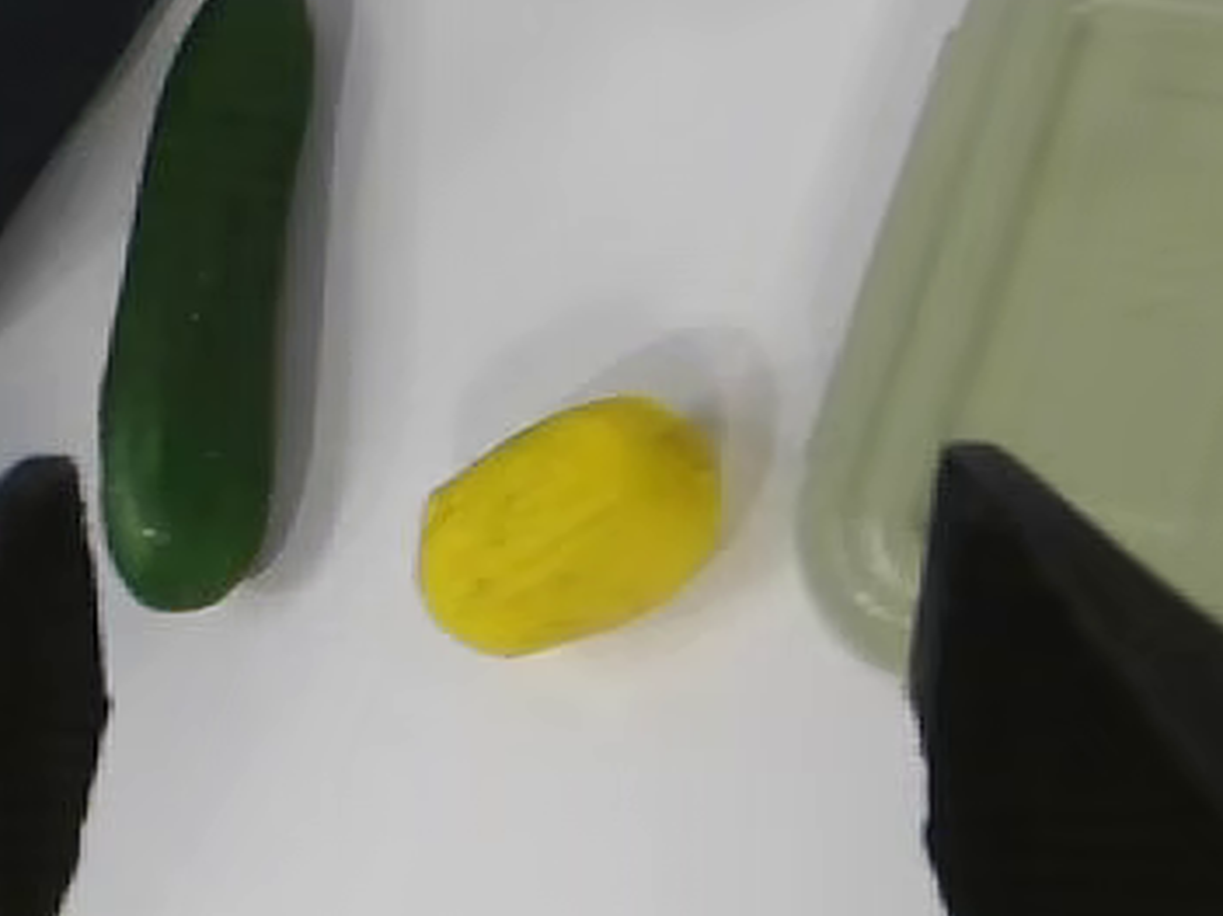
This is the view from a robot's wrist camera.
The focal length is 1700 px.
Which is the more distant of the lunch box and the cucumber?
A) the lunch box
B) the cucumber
B
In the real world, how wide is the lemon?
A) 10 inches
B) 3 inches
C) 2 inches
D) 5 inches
C
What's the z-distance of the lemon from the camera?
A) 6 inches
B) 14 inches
B
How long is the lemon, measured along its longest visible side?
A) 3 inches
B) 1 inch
A
